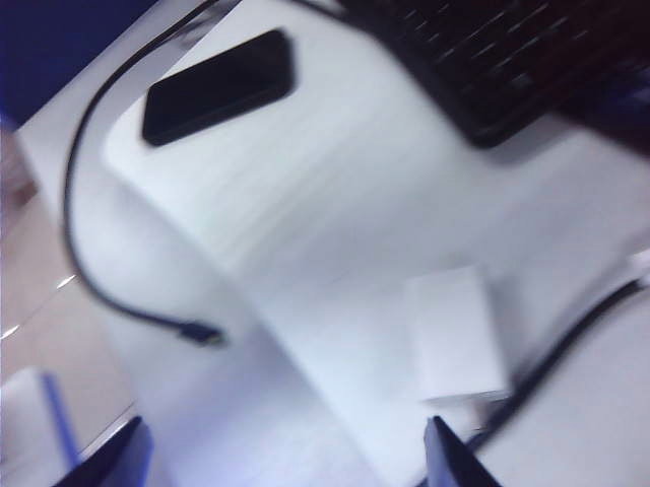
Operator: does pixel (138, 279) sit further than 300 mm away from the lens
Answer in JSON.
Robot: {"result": true}
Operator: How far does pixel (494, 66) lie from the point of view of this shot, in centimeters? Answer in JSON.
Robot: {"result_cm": 30.3}
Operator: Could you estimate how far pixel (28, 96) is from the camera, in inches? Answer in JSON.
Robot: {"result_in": 27.8}
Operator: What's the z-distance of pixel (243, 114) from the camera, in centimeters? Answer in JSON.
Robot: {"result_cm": 44.0}
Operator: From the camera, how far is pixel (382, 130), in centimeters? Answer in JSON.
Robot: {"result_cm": 36.5}
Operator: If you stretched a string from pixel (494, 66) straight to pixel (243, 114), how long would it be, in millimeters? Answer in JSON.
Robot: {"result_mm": 234}
